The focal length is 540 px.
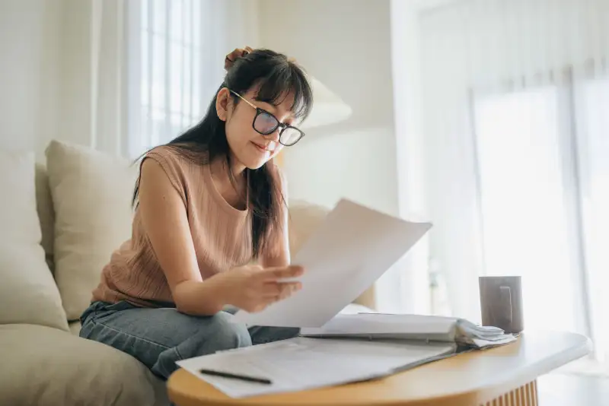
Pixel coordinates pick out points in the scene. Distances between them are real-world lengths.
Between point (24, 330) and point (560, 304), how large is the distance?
6.89 ft

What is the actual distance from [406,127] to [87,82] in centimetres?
140

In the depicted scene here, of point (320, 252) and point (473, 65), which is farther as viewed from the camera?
point (473, 65)

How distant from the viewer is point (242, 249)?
1.17m

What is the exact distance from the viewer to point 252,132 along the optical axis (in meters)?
1.09

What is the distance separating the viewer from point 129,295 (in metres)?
1.06

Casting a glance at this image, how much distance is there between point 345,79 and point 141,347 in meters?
1.86

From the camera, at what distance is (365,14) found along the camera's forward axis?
2.49 metres

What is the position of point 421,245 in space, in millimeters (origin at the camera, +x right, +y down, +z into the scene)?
(554, 204, 2564)

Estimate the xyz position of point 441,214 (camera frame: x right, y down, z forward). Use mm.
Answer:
(705, 61, 2777)

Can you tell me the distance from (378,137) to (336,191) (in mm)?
324

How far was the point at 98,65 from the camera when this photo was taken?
2.02m

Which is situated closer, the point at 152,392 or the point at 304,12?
the point at 152,392

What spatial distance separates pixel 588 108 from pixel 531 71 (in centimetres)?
30

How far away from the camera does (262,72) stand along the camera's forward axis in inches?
43.6

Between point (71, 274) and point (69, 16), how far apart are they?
1036 mm

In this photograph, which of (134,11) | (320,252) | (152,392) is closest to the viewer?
(320,252)

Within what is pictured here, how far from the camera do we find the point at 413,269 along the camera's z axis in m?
2.46

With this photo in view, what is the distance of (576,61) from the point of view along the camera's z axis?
238cm

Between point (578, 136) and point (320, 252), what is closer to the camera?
point (320, 252)

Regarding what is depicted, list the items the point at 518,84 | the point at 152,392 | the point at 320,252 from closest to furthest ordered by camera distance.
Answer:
the point at 320,252 → the point at 152,392 → the point at 518,84

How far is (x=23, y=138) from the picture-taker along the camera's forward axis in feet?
5.98

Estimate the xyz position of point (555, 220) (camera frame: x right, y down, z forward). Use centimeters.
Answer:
(110, 8, 238)
